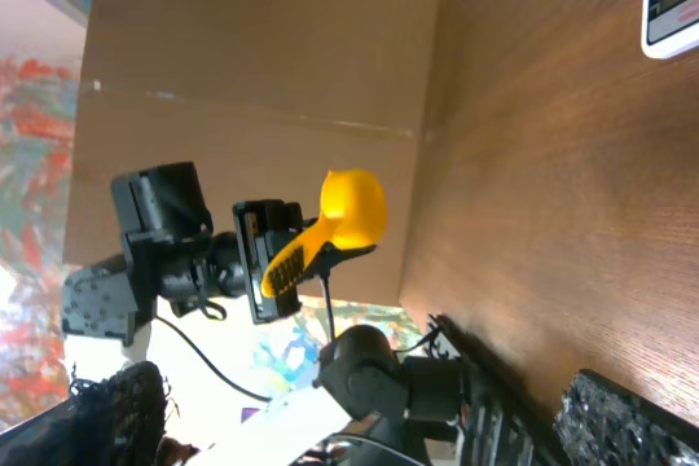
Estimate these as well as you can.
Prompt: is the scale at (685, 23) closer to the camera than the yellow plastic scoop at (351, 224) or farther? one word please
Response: closer

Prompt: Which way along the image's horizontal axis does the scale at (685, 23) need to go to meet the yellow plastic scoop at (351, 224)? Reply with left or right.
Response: left

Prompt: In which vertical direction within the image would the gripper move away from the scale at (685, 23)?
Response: down

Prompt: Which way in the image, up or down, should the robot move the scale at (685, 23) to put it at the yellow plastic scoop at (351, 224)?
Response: down

